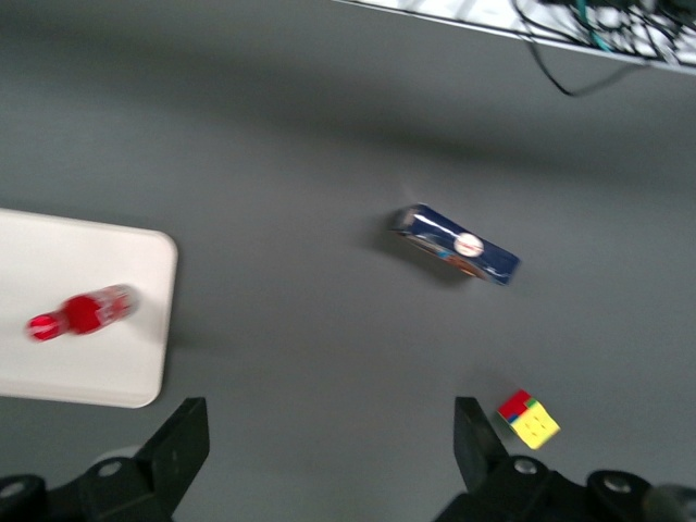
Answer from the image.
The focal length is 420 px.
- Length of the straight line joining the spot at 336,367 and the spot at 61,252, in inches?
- 17.6 inches
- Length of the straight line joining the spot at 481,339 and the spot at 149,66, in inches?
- 25.9 inches
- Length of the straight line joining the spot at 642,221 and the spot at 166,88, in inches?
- 31.0 inches
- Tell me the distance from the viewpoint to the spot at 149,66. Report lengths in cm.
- 60.8 centimeters
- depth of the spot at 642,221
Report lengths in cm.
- 69.6 centimeters
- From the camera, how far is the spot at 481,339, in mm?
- 684 millimeters
